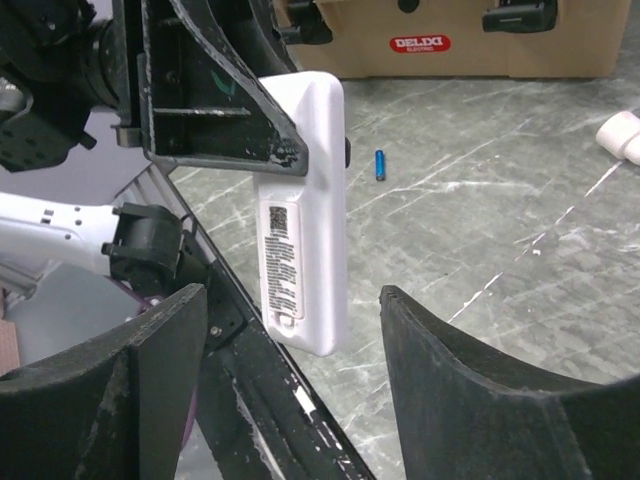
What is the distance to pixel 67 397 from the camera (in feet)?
0.212

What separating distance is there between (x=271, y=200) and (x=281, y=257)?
27mm

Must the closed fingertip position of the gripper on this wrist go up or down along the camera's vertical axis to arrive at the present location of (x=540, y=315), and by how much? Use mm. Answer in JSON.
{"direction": "down", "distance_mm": 50}

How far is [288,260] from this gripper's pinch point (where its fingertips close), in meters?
0.053

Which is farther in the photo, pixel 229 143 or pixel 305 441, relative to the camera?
pixel 305 441

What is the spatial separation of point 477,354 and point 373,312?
38.1 centimetres

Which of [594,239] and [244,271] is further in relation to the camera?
[244,271]

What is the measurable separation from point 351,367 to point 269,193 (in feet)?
0.951

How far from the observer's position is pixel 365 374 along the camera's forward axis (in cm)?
43.2

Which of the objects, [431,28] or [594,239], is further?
[431,28]

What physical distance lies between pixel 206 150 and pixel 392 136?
40.9cm

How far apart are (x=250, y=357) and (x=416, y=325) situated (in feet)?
1.366

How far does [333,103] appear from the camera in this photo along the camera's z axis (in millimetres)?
180

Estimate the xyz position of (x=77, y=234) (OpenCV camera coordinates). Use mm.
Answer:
(-247, -6, 433)

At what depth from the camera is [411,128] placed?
0.567 meters

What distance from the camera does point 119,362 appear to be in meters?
0.083

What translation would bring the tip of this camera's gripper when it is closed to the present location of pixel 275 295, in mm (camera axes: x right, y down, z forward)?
(-12, 9, 63)

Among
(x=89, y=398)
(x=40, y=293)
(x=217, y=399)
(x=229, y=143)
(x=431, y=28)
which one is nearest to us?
(x=89, y=398)

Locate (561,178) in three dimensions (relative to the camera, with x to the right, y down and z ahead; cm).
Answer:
(25.0, -6.4, 45.3)

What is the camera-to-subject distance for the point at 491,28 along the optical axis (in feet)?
1.301

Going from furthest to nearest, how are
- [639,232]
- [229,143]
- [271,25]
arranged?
1. [639,232]
2. [271,25]
3. [229,143]

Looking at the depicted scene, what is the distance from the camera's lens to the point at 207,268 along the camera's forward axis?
0.565 metres

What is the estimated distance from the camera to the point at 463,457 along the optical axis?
0.228 ft

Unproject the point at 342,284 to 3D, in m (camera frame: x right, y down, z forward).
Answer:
(0.010, 0.021, 0.203)

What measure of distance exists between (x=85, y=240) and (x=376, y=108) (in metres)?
0.408

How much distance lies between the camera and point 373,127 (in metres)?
0.593

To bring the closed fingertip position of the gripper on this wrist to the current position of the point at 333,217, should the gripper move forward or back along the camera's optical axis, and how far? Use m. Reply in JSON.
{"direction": "forward", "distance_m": 0.042}
